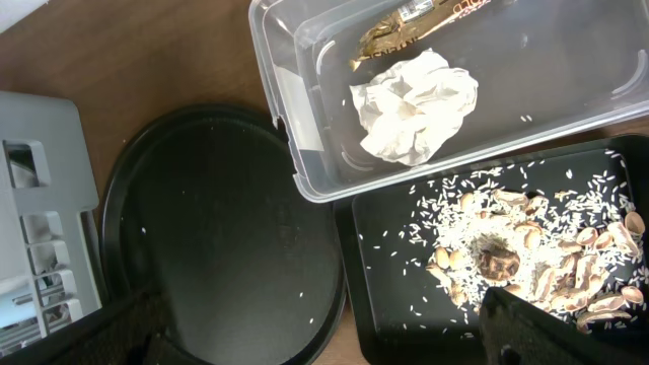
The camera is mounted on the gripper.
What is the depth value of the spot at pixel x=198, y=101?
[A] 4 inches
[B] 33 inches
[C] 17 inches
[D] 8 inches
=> C
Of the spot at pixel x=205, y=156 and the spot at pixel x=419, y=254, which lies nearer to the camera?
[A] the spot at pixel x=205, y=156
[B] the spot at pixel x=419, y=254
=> B
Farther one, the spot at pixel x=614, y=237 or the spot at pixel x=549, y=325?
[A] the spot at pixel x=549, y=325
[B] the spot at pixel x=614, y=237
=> B
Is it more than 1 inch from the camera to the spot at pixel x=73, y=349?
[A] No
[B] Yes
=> B
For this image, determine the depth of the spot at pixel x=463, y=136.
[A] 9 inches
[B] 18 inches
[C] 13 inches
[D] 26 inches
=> C
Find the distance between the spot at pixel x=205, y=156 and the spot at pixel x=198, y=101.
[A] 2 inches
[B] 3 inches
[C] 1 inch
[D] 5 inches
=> B
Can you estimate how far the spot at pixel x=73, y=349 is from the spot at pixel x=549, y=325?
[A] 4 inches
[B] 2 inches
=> A
